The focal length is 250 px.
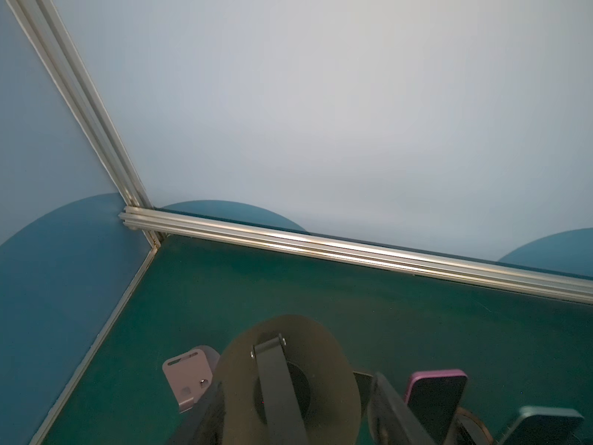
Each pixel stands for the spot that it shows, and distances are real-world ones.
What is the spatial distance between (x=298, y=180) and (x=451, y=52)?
0.854ft

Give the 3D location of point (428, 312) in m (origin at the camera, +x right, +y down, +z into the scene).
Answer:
(0.274, 0.177, 0.507)

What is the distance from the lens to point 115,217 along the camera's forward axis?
1.678 feet

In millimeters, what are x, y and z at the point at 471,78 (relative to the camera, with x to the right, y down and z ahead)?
(212, -161, 321)

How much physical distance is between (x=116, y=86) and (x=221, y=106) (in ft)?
0.548

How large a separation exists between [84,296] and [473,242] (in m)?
0.738

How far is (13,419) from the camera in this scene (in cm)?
32.0

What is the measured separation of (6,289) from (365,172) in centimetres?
54.5

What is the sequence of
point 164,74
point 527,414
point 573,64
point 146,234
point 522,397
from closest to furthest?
point 527,414
point 573,64
point 164,74
point 522,397
point 146,234

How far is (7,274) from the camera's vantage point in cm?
32.8

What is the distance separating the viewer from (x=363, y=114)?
1.209ft

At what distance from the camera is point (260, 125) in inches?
16.00

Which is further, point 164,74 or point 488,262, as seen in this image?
point 488,262

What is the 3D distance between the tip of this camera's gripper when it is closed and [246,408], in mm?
53

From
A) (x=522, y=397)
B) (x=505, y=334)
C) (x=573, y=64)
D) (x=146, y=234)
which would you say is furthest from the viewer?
(x=146, y=234)

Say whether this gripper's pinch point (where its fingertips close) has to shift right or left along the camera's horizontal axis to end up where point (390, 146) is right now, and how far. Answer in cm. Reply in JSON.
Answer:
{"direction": "right", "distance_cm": 14.6}

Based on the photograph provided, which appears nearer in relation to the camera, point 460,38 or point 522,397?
point 460,38

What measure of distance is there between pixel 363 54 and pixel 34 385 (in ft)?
2.075

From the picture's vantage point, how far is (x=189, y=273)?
538 mm

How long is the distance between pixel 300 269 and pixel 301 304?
0.083m

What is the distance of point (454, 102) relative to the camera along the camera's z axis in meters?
0.340

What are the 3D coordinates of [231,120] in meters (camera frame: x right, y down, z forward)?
(-0.104, -0.148, 0.410)

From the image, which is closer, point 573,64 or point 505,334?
point 573,64

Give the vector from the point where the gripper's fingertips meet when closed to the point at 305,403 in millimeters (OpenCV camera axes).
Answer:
(7, 30, 36)

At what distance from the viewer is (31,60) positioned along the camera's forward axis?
0.357 metres

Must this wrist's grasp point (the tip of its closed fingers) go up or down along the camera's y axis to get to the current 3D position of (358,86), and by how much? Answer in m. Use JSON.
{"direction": "up", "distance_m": 0.225}

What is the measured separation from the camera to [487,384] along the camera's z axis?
16.59 inches
